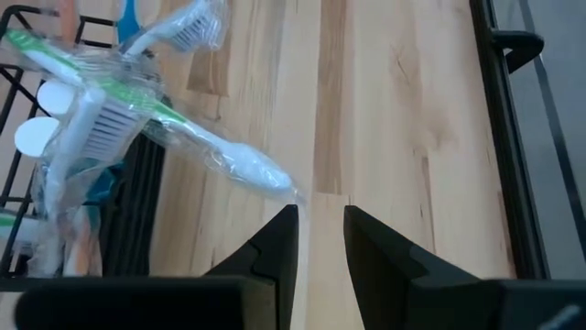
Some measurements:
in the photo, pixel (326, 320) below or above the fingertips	below
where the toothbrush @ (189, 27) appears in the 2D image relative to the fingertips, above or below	above
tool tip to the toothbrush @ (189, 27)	9.9 centimetres
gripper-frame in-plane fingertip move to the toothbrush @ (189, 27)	left 5.6 centimetres; up 6.7 centimetres
